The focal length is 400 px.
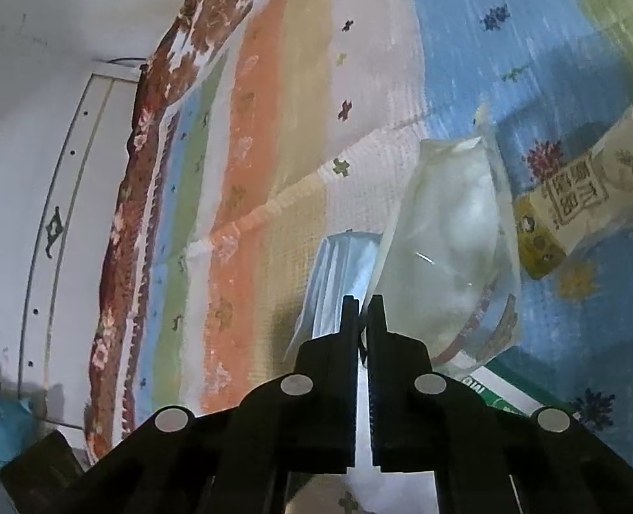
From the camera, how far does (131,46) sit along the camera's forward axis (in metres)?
1.081

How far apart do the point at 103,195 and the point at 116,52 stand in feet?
1.669

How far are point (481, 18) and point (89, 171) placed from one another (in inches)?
45.89

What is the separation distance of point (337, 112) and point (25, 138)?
1.190m

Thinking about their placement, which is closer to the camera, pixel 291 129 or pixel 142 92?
pixel 291 129

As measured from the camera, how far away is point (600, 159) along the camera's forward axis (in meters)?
0.116

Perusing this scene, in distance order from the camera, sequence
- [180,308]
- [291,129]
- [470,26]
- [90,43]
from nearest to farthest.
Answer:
[470,26] < [291,129] < [180,308] < [90,43]

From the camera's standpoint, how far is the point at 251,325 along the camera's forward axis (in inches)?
13.83

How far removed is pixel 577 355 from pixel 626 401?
0.031 m

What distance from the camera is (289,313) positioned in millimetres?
307

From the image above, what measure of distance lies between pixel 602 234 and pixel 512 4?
16.1 centimetres

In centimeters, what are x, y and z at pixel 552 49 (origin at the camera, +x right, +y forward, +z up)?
(12.5, 16.4, 10.9)

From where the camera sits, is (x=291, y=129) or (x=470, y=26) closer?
(x=470, y=26)

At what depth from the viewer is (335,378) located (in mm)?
86

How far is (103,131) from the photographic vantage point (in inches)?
42.96

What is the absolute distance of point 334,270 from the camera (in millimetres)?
183

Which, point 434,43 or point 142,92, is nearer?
point 434,43

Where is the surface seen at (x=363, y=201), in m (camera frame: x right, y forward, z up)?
(0.031, 0.264, 0.037)

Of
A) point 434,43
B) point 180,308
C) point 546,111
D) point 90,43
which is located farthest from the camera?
point 90,43

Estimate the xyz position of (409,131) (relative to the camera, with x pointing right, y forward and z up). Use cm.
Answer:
(5.9, 23.9, 7.9)

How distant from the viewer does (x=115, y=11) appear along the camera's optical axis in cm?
93.9

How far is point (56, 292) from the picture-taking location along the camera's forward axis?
0.944m

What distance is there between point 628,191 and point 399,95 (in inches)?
7.09
